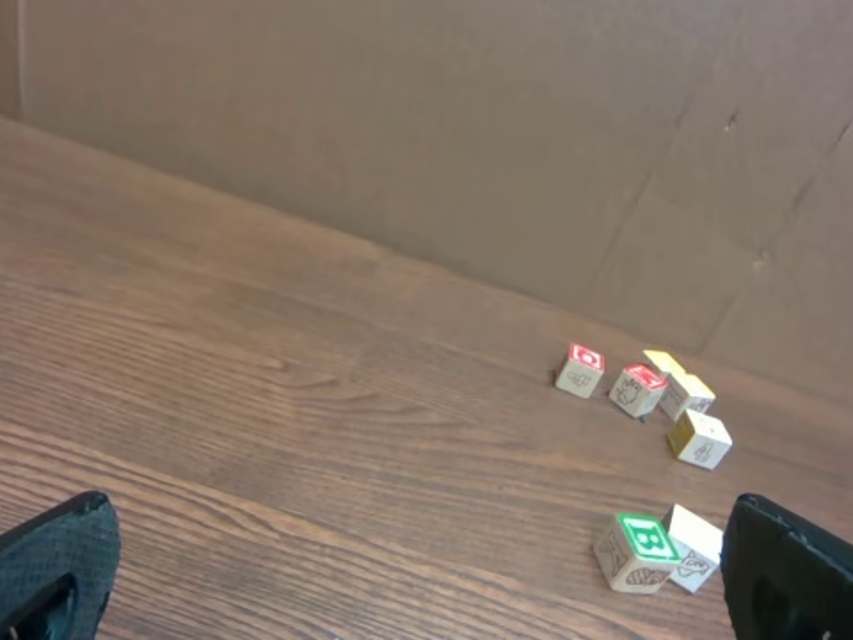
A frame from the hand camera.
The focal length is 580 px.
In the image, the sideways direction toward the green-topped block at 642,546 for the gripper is right.
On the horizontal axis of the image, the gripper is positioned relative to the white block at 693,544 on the left.
